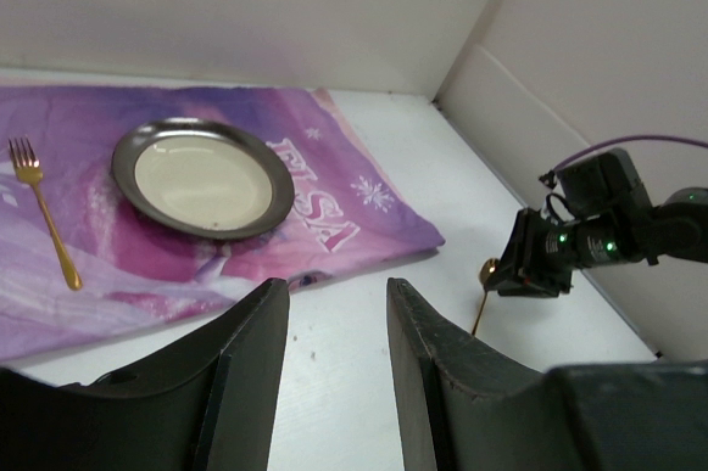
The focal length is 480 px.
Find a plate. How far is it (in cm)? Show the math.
Pixel: (199, 175)
Edge pixels: (114, 155), (292, 200)
Apparent size = √((292 - 114)² + (200 - 155)²) = 184 px
Actual size ≈ 21.9 cm
Depth = focal length · actual size / apparent size = 480 · 21.9 / 184 = 57.1 cm
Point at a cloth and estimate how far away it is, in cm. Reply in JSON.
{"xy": [150, 275], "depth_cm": 49.3}
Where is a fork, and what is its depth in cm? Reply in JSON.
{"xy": [26, 163], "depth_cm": 52.4}
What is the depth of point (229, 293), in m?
0.51
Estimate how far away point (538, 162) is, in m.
0.95
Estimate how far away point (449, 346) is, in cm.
8.9
